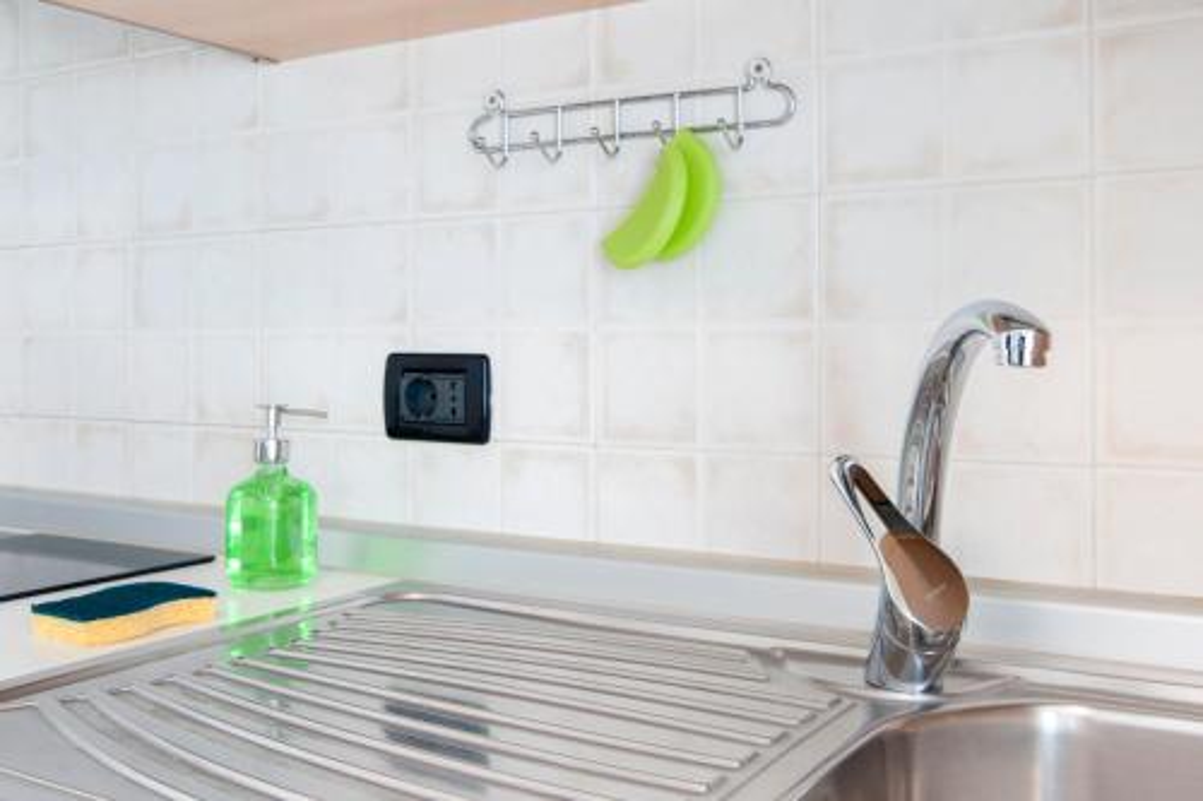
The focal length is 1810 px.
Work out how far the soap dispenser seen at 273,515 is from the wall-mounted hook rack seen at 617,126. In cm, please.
42.3 centimeters
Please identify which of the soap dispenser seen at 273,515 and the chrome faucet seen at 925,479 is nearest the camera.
the chrome faucet
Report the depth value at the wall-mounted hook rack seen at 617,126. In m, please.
1.449 meters
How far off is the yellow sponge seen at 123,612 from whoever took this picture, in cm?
130.8 centimeters
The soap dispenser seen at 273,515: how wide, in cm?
7.3 centimeters
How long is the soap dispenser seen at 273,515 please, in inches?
5.9 inches
